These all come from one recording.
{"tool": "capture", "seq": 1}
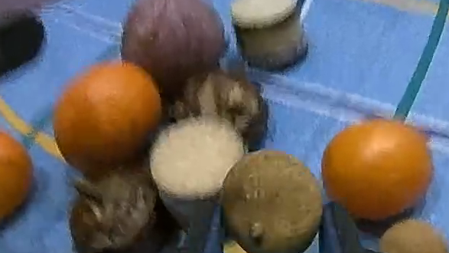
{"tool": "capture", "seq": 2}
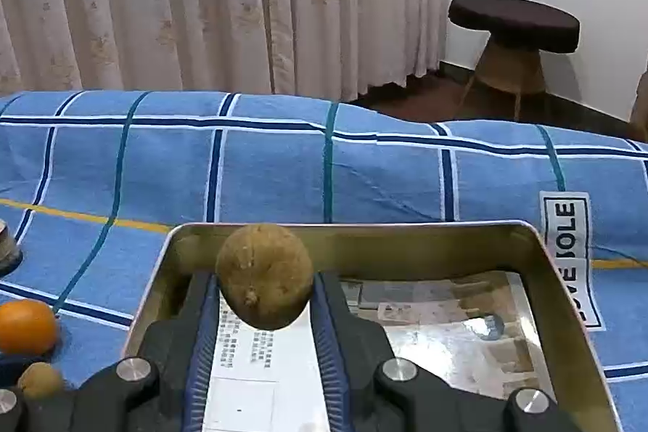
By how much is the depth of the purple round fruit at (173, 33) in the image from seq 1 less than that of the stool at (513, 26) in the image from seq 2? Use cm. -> 131.1 cm
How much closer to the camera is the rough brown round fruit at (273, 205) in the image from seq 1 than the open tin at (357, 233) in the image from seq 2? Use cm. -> 11.6 cm
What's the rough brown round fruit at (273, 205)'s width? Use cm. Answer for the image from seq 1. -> About 2.6 cm
